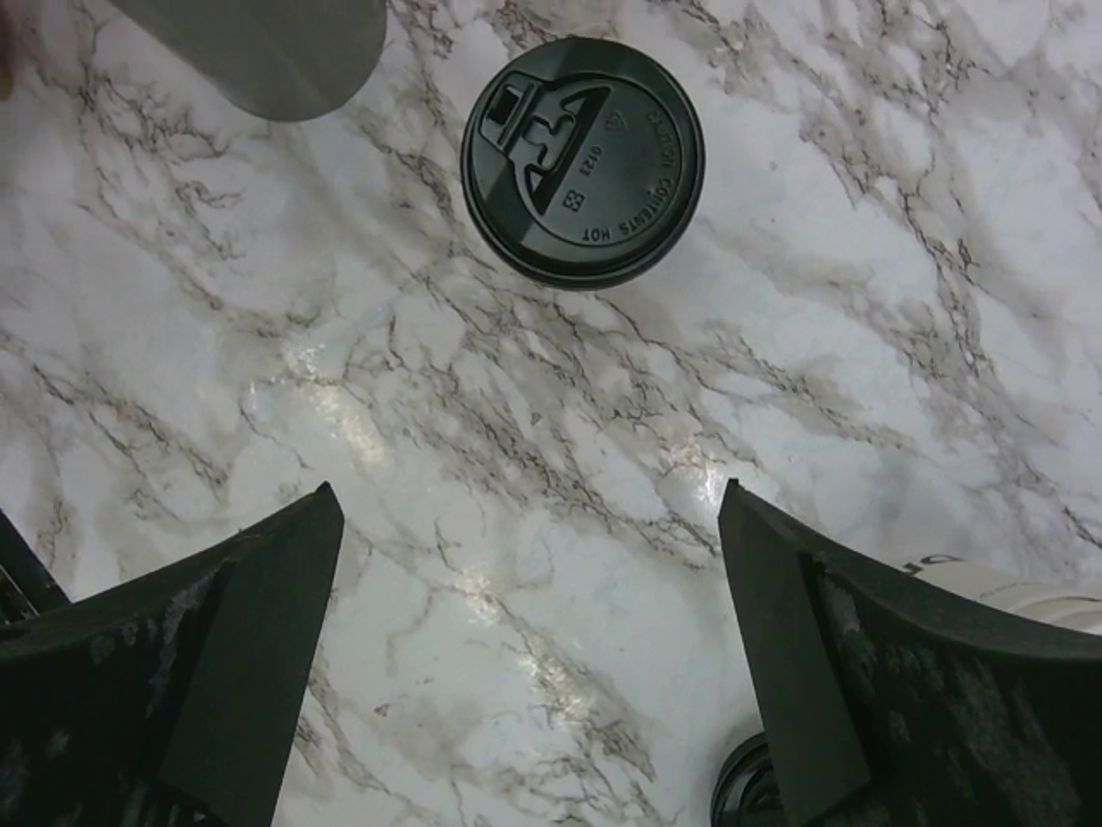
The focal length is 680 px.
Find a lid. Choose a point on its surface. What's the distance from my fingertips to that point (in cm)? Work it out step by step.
Where the fingertips would meet: at (528, 506), depth ≈ 14.9 cm
Lid: at (582, 142), depth ≈ 23.9 cm
Ahead = object depth - fingertip depth = 23.9 - 14.9 = 9.0 cm
Right of the fingertips ≈ 1.6 cm
Down from the fingertips ≈ -11.7 cm
Straight-line distance = √(ahead² + right² + down²) = √(9.0² + 1.6² + (-11.7)²) = 14.8 cm
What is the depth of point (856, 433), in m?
0.355
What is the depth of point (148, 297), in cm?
36.9
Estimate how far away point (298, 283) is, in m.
0.365
